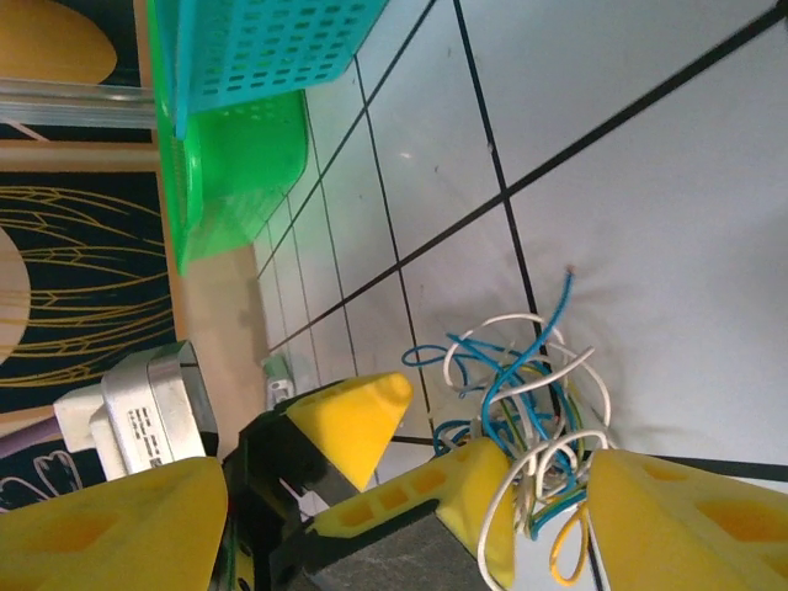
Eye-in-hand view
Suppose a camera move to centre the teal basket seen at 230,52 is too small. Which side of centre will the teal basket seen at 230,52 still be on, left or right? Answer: left
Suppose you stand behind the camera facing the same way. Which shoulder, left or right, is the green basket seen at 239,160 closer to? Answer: left
